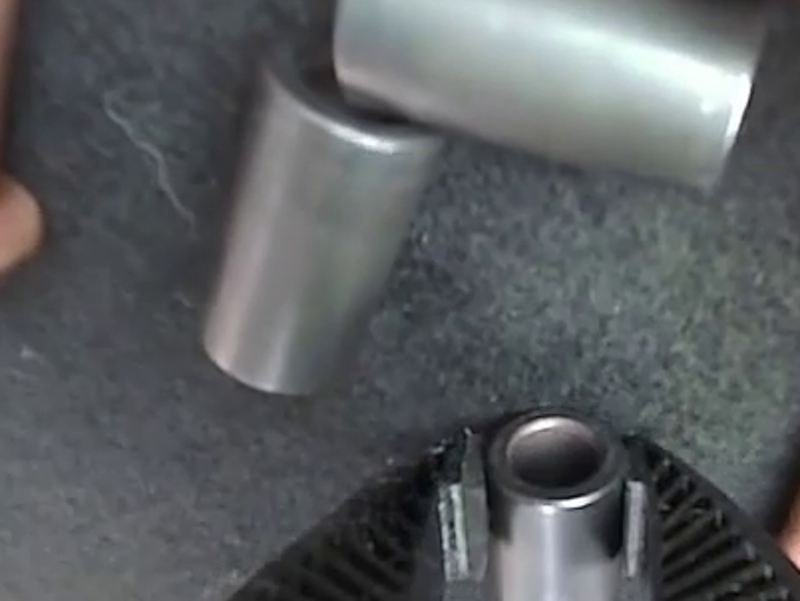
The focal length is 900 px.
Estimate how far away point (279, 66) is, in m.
0.097
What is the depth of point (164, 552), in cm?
15.5
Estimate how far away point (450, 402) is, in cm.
13.1
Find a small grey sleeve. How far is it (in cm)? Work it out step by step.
Position in the image: (546, 548)
Opposite edges: (492, 542), (621, 542)
Apparent span = 621 - 492 = 129 px
Physical span ≈ 1.7 cm
Depth = focal length × physical span / apparent span = 900 × 1.7 / 129 = 11.9 cm
